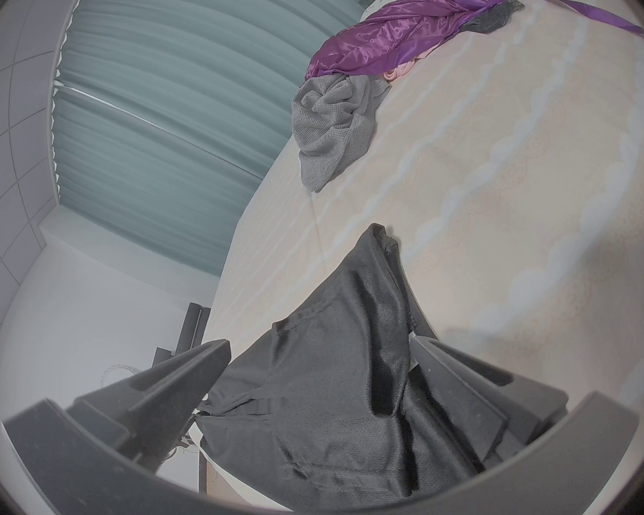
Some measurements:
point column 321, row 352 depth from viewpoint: 16.4 cm
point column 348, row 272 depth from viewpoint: 17.0 cm
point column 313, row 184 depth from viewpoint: 32.7 cm
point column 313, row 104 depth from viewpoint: 25.4 cm
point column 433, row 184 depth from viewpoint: 14.4 cm
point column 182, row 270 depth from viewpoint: 221.0 cm
